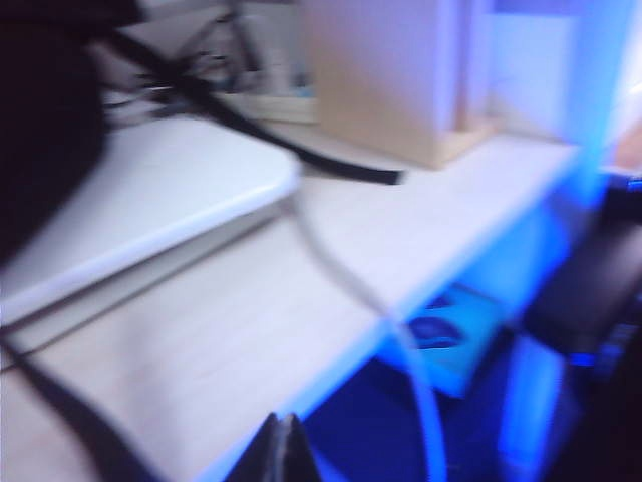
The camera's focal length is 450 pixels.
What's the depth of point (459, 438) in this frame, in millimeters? Approximately 674 mm.
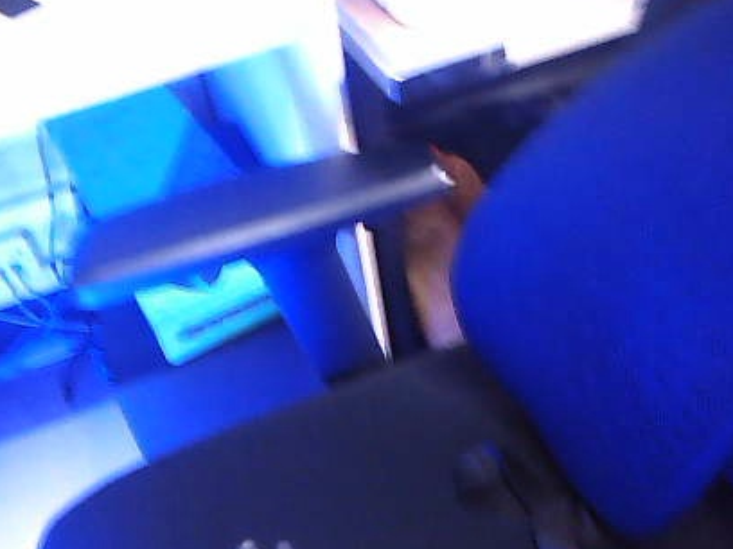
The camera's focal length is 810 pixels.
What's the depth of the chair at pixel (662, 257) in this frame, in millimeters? Approximately 413 mm.
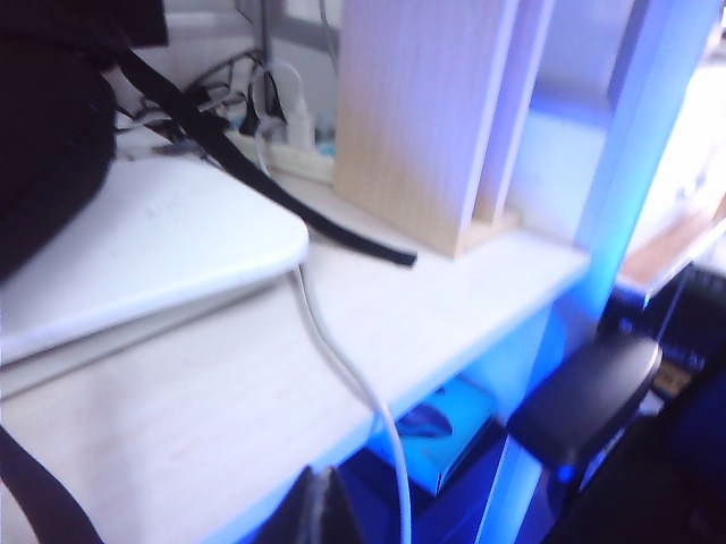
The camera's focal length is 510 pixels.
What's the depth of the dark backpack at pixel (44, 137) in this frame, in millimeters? Approximately 362 mm.
